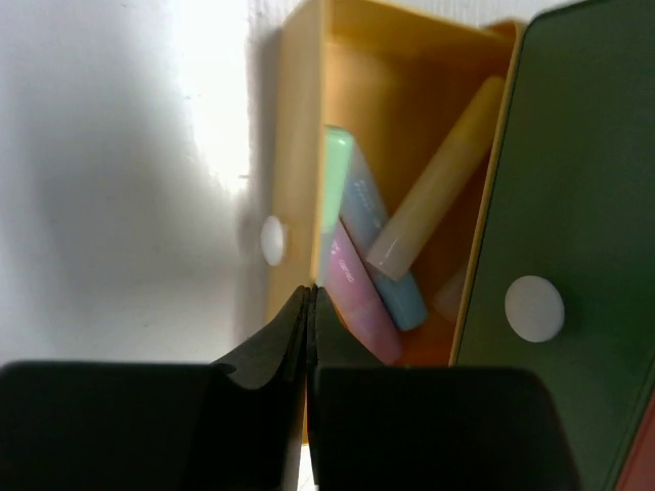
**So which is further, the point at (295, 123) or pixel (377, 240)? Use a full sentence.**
Between pixel (377, 240) and the point at (295, 123), the one that lies farther from the camera is pixel (377, 240).

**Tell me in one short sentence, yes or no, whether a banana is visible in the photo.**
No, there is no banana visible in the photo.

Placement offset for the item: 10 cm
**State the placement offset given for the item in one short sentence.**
The placement offset is 10 cm.

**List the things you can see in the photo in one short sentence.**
There is an open yellow-orange box or case with a dark green flap, several pastel marker-like sticks inside it, and dark gripper fingers over a pale surface.

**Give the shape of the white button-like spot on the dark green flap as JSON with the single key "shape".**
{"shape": "round"}

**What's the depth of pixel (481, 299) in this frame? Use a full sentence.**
The estimated depth of pixel (481, 299) from the camera is 16.2 centimetres.

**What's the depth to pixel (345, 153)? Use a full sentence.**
Pixel (345, 153) is at a depth of 16.9 centimetres.

